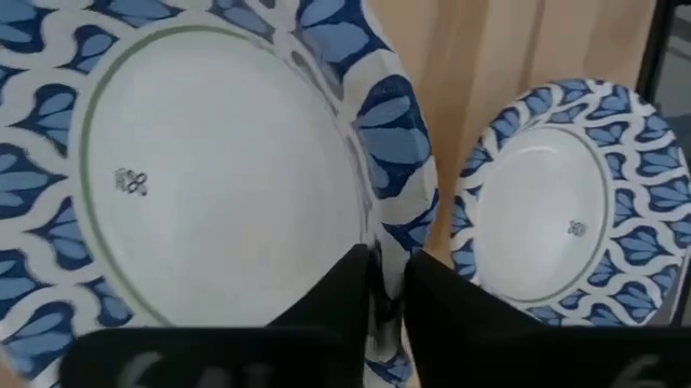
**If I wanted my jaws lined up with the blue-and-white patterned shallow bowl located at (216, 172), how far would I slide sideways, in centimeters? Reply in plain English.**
Laterally, the blue-and-white patterned shallow bowl located at (216, 172) lies away from the gripper tips by 7.8 cm left.

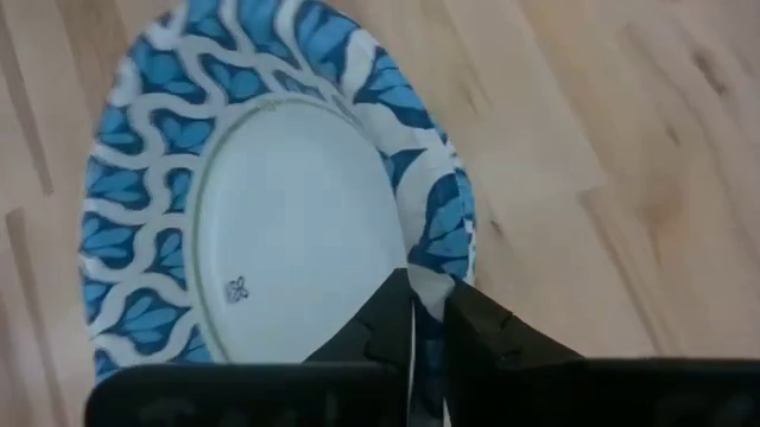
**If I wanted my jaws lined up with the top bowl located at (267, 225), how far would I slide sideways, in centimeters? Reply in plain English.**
Laterally, the top bowl located at (267, 225) lies away from the gripper tips by 5.9 cm left.

